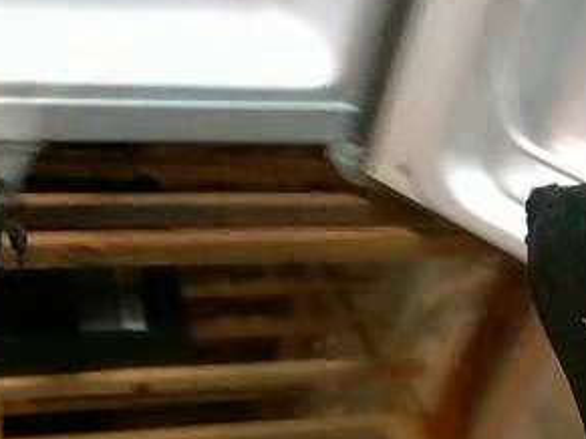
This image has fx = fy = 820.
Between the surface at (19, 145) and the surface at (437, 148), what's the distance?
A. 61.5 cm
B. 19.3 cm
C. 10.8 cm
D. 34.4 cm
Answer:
B
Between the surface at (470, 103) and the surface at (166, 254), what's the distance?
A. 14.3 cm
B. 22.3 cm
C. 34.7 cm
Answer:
A
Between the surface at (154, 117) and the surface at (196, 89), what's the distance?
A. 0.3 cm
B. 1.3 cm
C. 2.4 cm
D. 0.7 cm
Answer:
C
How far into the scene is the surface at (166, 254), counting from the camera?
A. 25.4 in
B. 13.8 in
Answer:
B
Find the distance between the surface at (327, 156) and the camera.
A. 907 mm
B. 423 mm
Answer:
B
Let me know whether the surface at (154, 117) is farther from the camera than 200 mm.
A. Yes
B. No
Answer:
A
